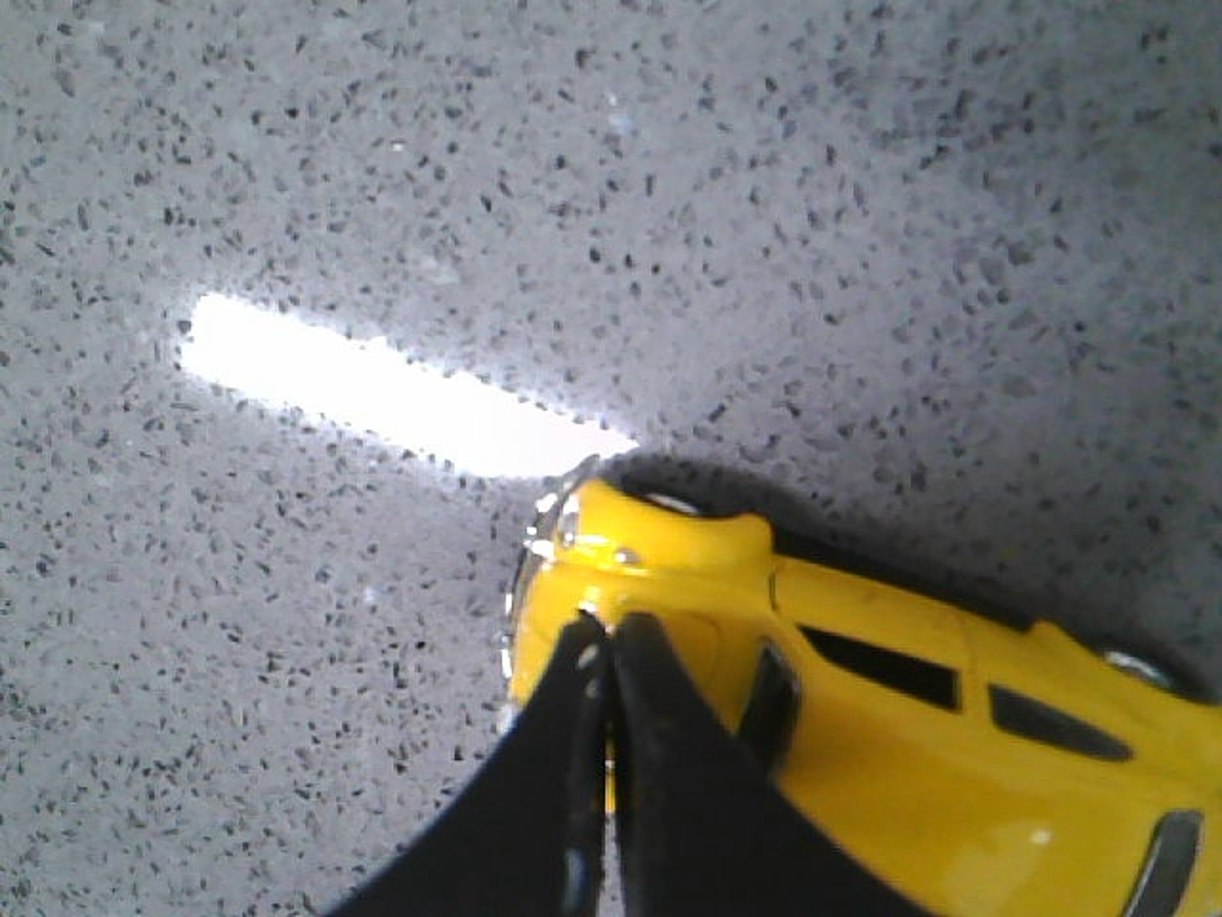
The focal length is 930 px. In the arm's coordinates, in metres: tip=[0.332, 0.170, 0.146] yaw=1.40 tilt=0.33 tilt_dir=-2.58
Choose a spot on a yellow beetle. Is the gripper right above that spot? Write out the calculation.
Yellow beetle: at (999, 768)
Spot straight below the gripper: (669, 607)
Gap right in the image ≈ 0.045 m
Gap up in the image ≈ -0.010 m
Image right, in the arm's axes = (cos(yaw), sin(yaw)) = (cos(1.40), sin(1.40)) = (0.170, 0.985)
Image up, in the arm's axes = (-sin(yaw), cos(yaw)) = (-0.985, 0.170)
Move = gap right * image right + gap up * image up = 0.045 * (0.170, 0.985) + (-0.010) * (-0.985, 0.170) = (0.018, 0.043) m
New position = tip + move = (0.332, 0.170) + (0.018, 0.043) = (0.350, 0.213) m
Distance to move = sqrt(0.018^2 + 0.043^2) = 0.047 m
Lined up (within 0.02 m)? 0.047 >= 0.02, so no
